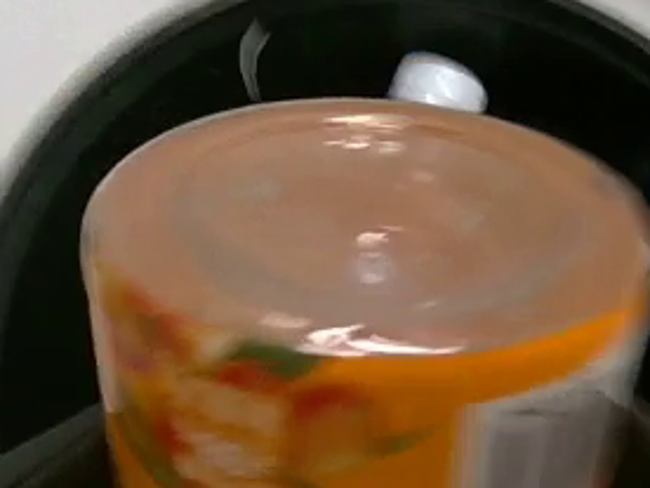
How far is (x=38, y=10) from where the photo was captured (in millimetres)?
615

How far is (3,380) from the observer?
258 mm

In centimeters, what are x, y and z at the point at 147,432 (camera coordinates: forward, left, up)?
(11.5, 2.2, -2.3)

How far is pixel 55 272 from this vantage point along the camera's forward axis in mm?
278

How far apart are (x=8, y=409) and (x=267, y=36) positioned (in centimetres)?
13.4

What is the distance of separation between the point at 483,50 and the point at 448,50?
0.038 feet

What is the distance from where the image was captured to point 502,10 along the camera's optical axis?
29.0 cm

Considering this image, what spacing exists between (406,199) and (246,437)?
0.050m

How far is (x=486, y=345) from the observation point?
10.4cm

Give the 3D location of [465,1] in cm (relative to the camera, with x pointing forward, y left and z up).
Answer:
(29.1, -4.4, 7.6)

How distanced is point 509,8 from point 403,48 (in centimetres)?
3.7

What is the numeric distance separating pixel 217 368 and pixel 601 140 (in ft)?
0.738

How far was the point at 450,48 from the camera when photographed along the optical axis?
30.4 cm

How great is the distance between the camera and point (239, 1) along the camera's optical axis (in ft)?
0.937

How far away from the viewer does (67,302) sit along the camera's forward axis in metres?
0.283

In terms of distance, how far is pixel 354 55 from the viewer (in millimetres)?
306

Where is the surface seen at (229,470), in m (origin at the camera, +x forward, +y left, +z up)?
(0.109, 0.011, -0.027)
